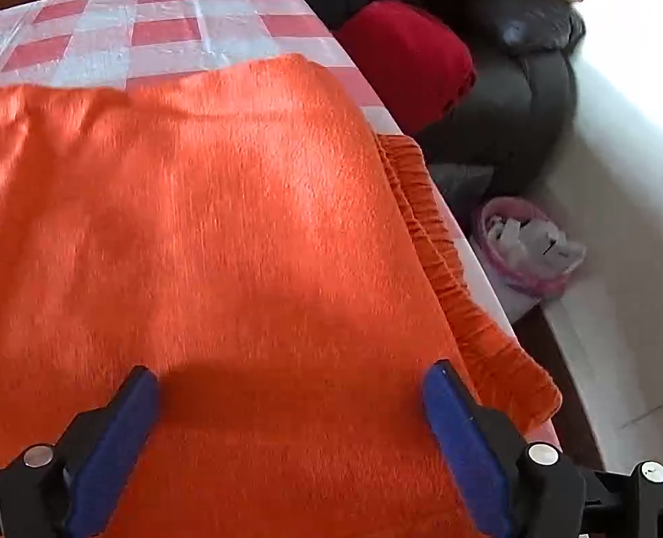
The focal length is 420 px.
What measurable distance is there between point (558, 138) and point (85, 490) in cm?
94.8

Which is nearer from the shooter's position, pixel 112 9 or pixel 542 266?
pixel 112 9

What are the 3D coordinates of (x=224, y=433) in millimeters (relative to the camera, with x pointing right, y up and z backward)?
(-27, -43, -102)

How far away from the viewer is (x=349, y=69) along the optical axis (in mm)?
285

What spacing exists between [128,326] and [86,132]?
9.3 centimetres

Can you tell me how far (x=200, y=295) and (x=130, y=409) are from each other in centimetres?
4.6

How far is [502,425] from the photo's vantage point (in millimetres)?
85

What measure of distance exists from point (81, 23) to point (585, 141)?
890 mm

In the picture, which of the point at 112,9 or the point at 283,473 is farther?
the point at 112,9

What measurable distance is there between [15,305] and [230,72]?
0.132m

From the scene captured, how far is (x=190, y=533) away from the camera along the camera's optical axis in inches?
3.29

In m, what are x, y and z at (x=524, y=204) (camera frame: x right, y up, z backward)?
(0.420, 0.137, -0.839)

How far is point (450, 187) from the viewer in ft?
2.649

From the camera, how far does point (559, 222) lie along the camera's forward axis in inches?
33.72

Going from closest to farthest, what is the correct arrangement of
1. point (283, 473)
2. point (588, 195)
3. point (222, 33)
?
point (283, 473), point (222, 33), point (588, 195)

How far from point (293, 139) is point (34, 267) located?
10.6cm

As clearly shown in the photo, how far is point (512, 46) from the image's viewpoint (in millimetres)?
674

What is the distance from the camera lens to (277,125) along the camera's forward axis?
15.8cm

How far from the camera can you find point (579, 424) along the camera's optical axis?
2.617ft

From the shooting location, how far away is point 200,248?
13.3 centimetres

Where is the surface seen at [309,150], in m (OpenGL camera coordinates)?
(-0.008, 0.044, -0.151)

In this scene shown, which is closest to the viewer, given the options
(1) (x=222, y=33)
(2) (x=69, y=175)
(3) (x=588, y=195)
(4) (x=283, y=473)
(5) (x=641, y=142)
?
(4) (x=283, y=473)

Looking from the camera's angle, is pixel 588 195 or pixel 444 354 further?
pixel 588 195
